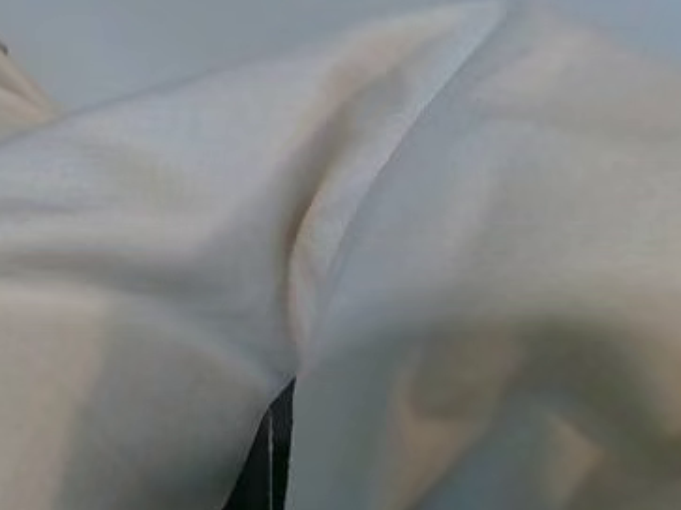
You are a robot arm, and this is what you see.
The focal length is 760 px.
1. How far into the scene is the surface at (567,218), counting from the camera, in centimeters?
7.2 cm
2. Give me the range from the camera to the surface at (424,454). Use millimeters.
67 mm
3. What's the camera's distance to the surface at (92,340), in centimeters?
8.1 cm
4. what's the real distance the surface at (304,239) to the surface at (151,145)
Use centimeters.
2.3 cm
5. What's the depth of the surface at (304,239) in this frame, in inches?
3.9 in
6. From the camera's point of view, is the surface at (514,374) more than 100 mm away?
no
